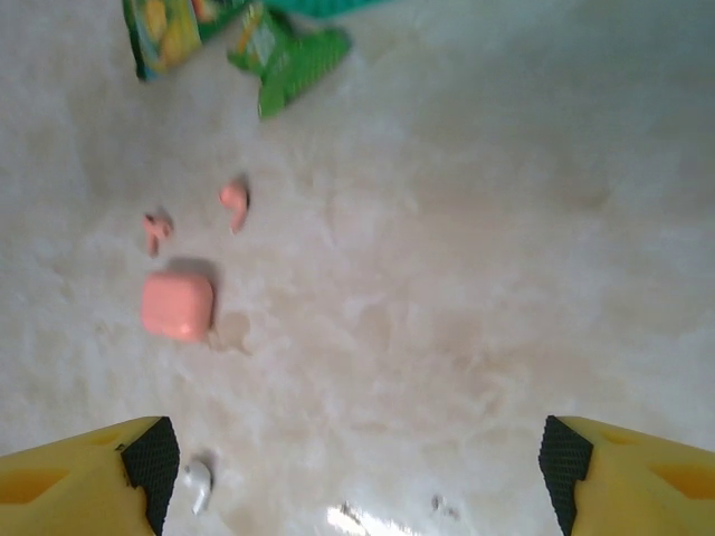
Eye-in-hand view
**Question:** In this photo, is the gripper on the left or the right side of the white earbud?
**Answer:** Right.

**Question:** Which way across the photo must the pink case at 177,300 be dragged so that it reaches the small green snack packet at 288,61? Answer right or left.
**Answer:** Right.

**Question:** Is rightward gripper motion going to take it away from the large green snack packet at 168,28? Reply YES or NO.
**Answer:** YES.

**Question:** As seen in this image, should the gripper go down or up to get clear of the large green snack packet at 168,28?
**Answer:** Down.

